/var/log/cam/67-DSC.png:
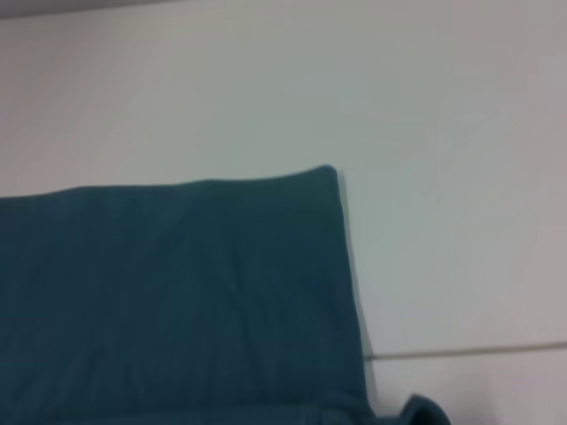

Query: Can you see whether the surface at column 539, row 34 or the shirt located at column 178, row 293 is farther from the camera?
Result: the surface at column 539, row 34
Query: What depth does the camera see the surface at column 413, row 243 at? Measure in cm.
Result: roughly 38.0 cm
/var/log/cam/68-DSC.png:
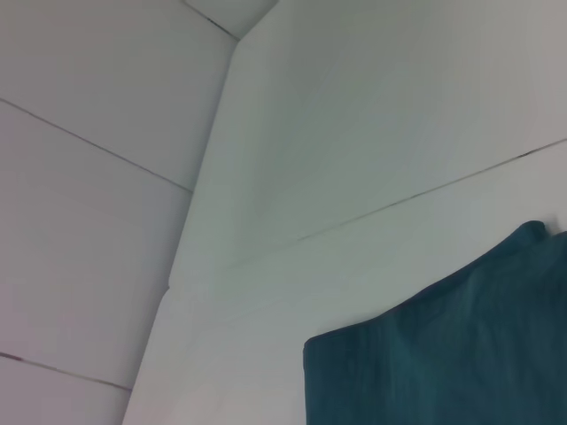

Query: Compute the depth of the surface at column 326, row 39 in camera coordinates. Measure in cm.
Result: roughly 82.8 cm
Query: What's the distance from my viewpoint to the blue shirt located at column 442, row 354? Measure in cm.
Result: roughly 41.1 cm
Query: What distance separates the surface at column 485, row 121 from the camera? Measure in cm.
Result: roughly 47.7 cm
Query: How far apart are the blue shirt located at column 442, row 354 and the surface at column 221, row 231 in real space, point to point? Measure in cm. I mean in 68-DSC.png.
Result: roughly 51.0 cm
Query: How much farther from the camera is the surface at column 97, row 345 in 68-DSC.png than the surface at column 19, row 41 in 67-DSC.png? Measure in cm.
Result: 17.1 cm
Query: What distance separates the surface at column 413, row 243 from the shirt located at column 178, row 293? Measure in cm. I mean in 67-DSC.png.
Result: roughly 16.7 cm
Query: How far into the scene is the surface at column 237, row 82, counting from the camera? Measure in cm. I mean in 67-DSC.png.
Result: roughly 58.1 cm
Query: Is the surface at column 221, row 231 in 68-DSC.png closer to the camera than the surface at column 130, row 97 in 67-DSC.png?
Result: no
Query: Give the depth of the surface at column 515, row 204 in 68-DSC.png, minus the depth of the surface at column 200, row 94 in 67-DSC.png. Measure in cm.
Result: -15.6 cm
